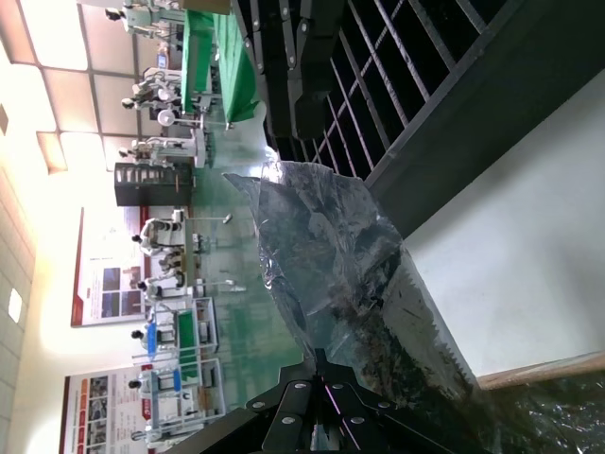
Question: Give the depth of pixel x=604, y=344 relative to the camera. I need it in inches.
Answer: ~13.6 inches.

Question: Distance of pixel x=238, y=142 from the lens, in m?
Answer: ~4.898 metres.

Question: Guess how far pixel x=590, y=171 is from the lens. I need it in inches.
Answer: ~14.0 inches.

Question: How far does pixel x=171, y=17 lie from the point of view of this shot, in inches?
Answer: ~208.4 inches.

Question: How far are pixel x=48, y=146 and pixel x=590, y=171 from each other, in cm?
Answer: ~923.8 centimetres.

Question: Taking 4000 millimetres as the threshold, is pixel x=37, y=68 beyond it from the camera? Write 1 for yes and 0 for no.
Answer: 1

